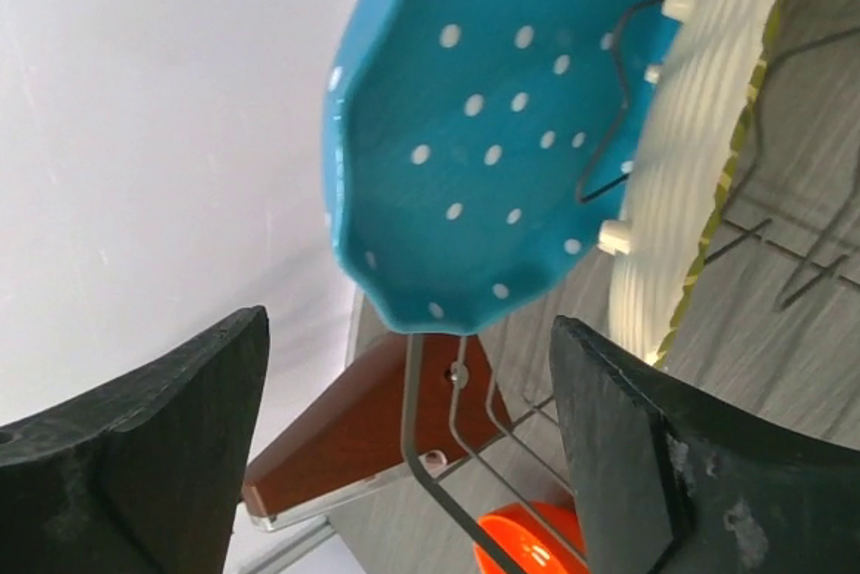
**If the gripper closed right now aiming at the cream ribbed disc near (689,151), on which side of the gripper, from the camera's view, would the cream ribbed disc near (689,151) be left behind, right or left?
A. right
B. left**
A. right

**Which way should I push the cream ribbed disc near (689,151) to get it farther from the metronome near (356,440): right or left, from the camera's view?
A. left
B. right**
B. right

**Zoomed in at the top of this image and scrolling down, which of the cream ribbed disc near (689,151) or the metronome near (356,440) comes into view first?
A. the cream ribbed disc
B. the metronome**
A. the cream ribbed disc

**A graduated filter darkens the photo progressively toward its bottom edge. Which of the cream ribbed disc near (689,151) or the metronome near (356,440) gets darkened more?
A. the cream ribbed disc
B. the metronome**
B. the metronome

